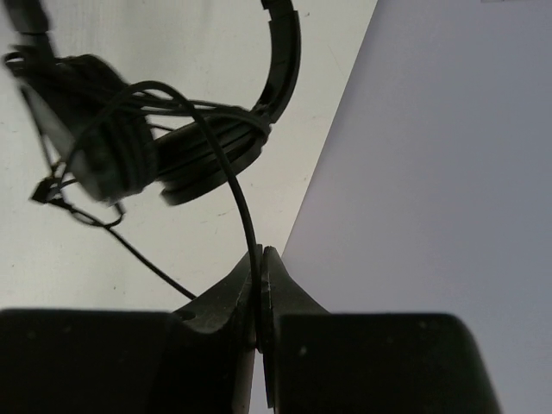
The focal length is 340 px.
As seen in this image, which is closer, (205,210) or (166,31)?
(166,31)

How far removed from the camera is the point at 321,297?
741 mm

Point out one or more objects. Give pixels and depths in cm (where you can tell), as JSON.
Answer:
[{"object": "thin black cord", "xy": [231, 177]}, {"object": "earcups", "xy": [129, 155], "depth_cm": 15.0}]

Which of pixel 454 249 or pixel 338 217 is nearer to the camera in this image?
pixel 454 249

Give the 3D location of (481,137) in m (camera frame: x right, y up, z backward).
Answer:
(0.313, 0.114, -0.510)

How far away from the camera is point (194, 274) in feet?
1.89

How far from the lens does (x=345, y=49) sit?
0.57 metres

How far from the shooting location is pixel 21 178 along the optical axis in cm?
30.7

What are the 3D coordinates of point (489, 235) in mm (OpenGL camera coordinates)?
(333, -36, -523)

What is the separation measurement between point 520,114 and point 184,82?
0.46 meters

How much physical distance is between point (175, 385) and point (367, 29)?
674 millimetres

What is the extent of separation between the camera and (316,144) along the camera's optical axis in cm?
65.4

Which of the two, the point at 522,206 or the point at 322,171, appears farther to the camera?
the point at 322,171

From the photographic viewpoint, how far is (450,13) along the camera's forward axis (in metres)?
0.51

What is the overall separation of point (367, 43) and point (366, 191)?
26.5 cm

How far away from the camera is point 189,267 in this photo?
555mm

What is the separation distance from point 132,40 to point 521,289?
0.61 m

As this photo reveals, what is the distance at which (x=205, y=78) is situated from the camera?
39.7 cm
